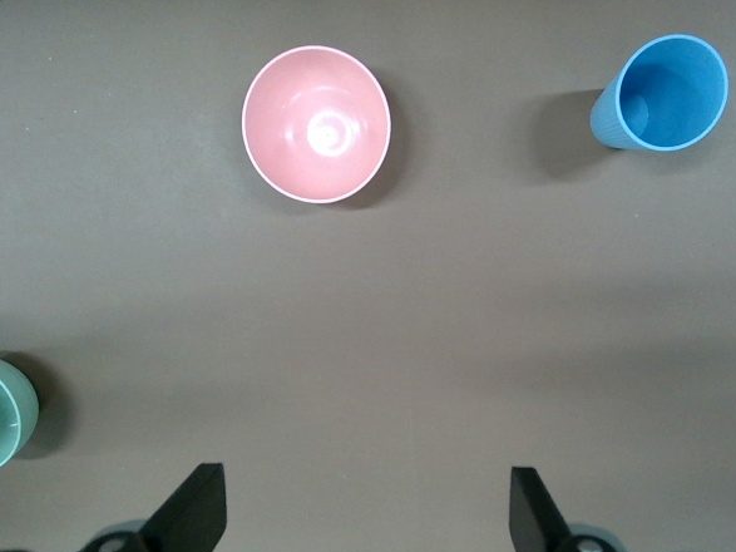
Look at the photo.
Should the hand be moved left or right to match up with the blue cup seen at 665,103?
The answer is right.

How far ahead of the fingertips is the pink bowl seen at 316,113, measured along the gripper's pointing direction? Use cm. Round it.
The pink bowl seen at 316,113: 33 cm.

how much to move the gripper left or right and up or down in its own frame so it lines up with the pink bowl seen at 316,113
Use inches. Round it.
It's 3 in to the left and 8 in up.

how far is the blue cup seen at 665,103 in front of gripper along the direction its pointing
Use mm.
292 mm forward.

